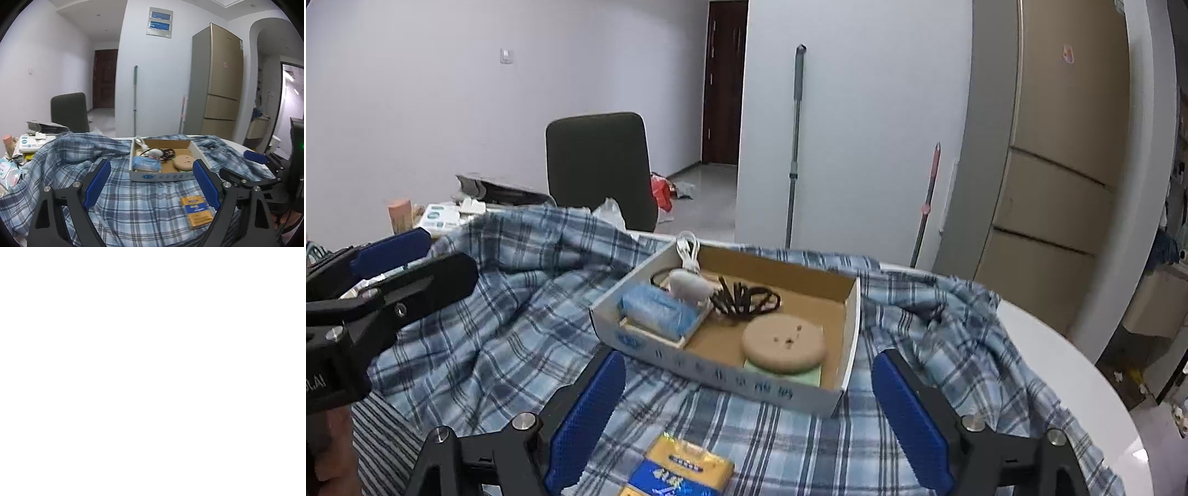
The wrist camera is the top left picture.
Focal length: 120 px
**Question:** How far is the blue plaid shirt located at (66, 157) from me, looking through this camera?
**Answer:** Maybe 10.8 inches.

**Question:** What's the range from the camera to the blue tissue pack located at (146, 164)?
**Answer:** Estimated at 12.8 inches.

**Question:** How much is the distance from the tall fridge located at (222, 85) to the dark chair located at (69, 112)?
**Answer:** 58.7 inches

